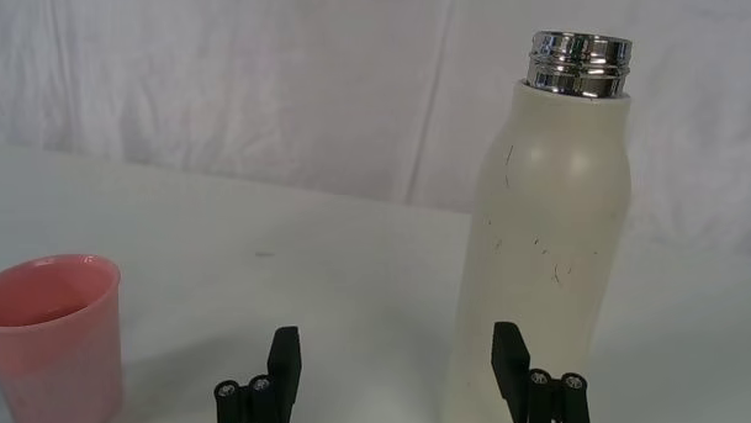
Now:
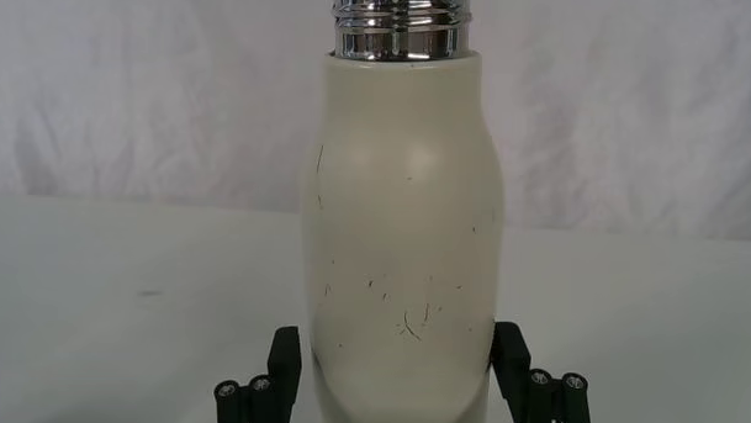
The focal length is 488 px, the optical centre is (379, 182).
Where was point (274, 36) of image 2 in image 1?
[367, 42]
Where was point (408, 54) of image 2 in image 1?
[583, 92]
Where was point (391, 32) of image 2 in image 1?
[574, 77]
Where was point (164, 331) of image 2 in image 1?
[279, 287]
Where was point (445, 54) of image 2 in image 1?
[609, 95]
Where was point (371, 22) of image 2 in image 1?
[560, 68]
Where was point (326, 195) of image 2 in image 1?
[516, 181]
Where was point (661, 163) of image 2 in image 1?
[706, 184]
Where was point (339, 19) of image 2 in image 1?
[538, 62]
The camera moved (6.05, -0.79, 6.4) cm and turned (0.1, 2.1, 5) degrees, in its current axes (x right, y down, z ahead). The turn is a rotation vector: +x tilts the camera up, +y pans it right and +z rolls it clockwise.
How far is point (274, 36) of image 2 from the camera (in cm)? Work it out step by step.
Same point in image 1: (367, 42)
Lens distortion: small
With the camera's turn undone = (367, 42) rotated by (-0.1, -2.1, -5) degrees = (337, 45)
Shift in x = 337 - 274 = 63 px
Pixels from centre = 337 - 379 = -42 px
Depth = (focal length * move right - pixels from centre * move ahead) / shift = (488 * 6.05 - (-42) * 6.4) / 63 = (2952.4 - (-268.8)) / 63 = 3221.2 / 63 = 51.1 cm
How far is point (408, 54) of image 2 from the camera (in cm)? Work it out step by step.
Same point in image 1: (583, 92)
Lens distortion: small
With the camera's turn undone = (583, 92) rotated by (-0.1, -2.1, -5) degrees = (554, 78)
Shift in x = 554 - 408 = 146 px
Pixels from centre = 554 - 379 = 175 px
Depth = (focal length * move right - pixels from centre * move ahead) / shift = (488 * 6.05 - 175 * 6.4) / 146 = (2952.4 - 1120) / 146 = 1832.4 / 146 = 12.6 cm
